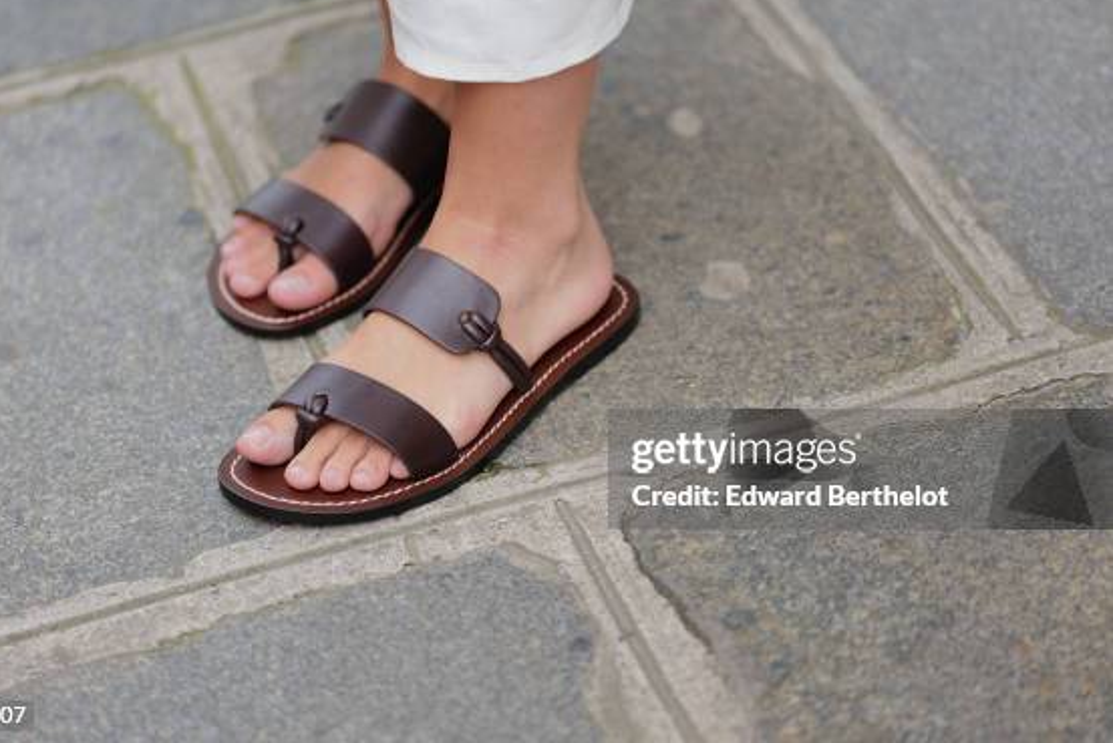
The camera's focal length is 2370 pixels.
Let me check the distance from the leather sandal strap at 369,415 to the brown leather sandal at 401,417.
16 millimetres
Let me check the distance from the surface at 133,196 to the surface at 314,184.
[A] 140 millimetres
[B] 255 millimetres
[A] 140 millimetres
Let me check the distance from the surface at 306,558 to the surface at 367,550.
[A] 17 millimetres
[B] 30 millimetres
[C] 9 millimetres
[B] 30 millimetres
please estimate depth for the brown leather sandal at 401,417
[A] 740 millimetres
[B] 284 millimetres
[C] 458 millimetres
[D] 1196 millimetres
[D] 1196 millimetres
Figure out the depth difference between the surface at 133,196 and the closer leather sandal strap at 369,415
[A] 132 millimetres
[B] 214 millimetres
[B] 214 millimetres
Find out if the surface at 314,184 is farther than 900 millimetres from the camera
[A] No
[B] Yes
[B] Yes
I'd like the distance from the camera to the surface at 306,558.
[A] 1182 millimetres
[B] 2598 millimetres
[A] 1182 millimetres
Quick one: depth of the surface at 367,550?
[A] 1184 millimetres
[B] 2532 millimetres
[C] 554 millimetres
[D] 259 millimetres
[A] 1184 millimetres
